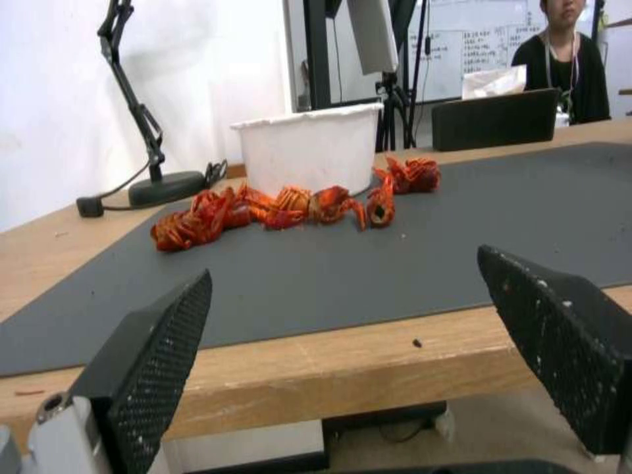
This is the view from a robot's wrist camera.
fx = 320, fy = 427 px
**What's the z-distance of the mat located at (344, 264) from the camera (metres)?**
It's about 0.256 m away.

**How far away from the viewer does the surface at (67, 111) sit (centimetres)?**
Somewhere near 76.1 cm.

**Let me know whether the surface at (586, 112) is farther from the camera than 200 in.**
No.

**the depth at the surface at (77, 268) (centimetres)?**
34.5 cm, roughly.

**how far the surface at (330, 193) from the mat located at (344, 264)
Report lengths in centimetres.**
Around 10.4 cm, point to point.

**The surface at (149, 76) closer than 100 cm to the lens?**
Yes.

